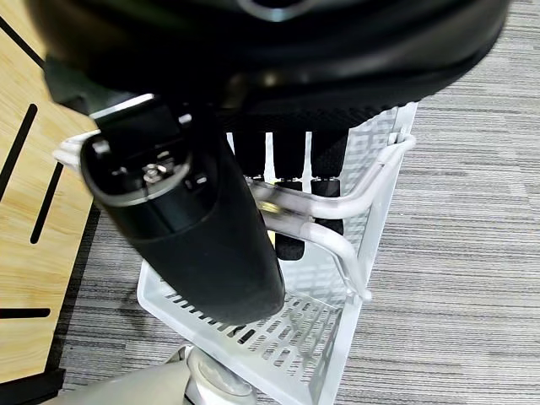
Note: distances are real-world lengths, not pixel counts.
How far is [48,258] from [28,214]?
94mm

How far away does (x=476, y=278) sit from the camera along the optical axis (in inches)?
21.92

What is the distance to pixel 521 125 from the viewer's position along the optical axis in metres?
0.689

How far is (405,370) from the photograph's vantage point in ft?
1.653

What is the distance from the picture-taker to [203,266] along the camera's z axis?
0.212ft

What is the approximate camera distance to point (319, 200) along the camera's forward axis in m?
0.087

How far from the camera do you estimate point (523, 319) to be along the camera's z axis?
1.712 feet

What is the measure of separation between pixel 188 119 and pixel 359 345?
59.2cm

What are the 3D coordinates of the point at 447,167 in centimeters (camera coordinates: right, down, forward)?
(46.0, -11.1, 65.6)

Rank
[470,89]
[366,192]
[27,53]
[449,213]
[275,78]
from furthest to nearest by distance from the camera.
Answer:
[470,89]
[449,213]
[27,53]
[366,192]
[275,78]

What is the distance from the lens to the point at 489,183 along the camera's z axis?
0.634 m

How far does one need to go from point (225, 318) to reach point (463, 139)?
2.739 feet

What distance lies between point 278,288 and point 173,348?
1.857ft

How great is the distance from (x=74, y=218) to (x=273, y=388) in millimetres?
554

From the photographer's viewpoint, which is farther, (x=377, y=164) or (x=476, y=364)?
(x=476, y=364)

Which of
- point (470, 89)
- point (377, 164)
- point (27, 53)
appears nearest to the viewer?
point (377, 164)

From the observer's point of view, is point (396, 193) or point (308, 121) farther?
point (396, 193)

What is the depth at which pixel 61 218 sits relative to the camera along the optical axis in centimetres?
52.0

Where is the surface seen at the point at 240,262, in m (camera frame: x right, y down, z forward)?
(-0.008, 0.014, 0.069)

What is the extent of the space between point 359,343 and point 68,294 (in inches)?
25.94

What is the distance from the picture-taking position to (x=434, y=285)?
1.824 ft

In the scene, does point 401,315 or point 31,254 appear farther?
point 401,315

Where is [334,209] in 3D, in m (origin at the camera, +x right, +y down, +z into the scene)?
(0.023, 0.000, 0.091)
